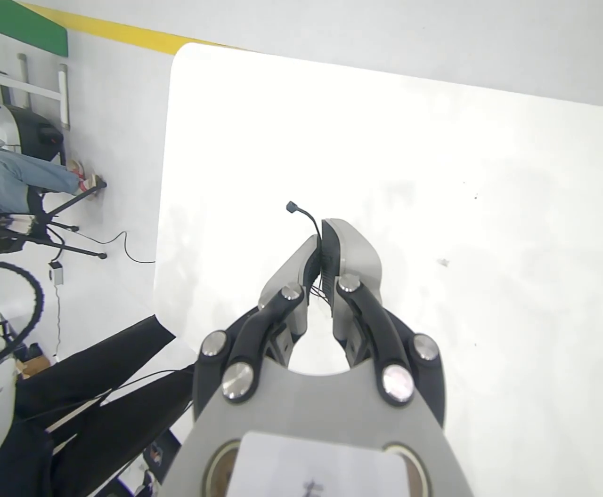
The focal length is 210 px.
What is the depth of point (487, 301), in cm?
23.9
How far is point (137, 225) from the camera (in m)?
1.614
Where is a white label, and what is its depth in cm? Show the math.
Location: (273, 465)
Edges: (235, 464), (404, 464)
Span in pixels = 404 − 235 = 169 px
Real span ≈ 3.6 cm
Depth = focal length × real span ÷ span in pixels = 210 × 3.6 ÷ 169 = 4.5 cm
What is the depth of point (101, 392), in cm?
65.0
